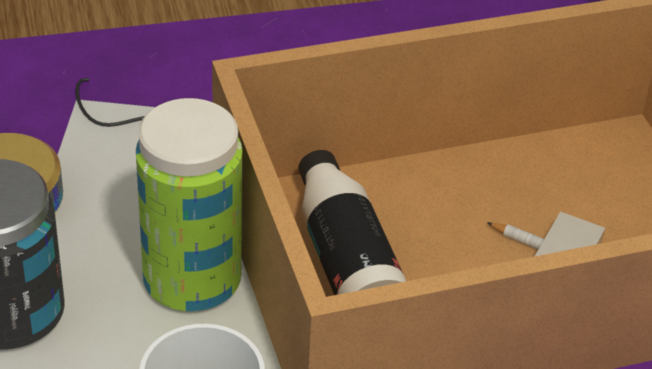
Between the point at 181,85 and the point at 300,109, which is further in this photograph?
the point at 181,85

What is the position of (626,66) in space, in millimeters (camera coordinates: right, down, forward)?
(243, -96, 1252)

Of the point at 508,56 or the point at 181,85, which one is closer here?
the point at 508,56

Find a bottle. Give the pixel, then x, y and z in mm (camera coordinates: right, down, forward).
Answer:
(344, 227), at (14, 31, 1113)

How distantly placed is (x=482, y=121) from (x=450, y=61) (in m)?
0.08

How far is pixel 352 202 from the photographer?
1131 millimetres

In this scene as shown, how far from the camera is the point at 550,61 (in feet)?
4.01

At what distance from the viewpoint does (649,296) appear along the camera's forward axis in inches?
41.34

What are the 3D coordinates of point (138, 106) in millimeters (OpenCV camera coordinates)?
(-156, -65, 1282)

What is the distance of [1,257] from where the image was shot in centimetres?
101.6

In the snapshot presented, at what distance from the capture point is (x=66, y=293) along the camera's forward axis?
3.697 feet

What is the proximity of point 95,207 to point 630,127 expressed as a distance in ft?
1.46

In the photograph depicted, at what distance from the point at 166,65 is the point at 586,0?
393mm

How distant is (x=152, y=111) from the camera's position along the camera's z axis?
1050 mm

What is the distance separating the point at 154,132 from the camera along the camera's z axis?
1.03 meters

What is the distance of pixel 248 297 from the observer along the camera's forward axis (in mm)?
1132

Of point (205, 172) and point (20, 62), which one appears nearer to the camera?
point (205, 172)

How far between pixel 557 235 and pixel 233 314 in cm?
24.9
